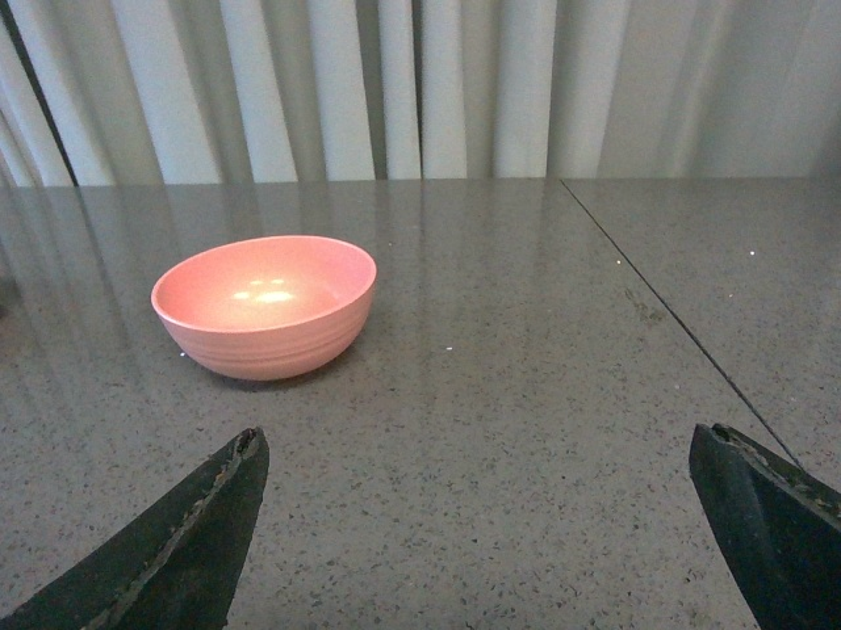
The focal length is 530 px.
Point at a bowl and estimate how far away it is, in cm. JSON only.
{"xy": [260, 309], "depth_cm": 39.0}
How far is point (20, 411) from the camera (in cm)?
30.1
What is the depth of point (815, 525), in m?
0.072
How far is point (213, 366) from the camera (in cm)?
30.5
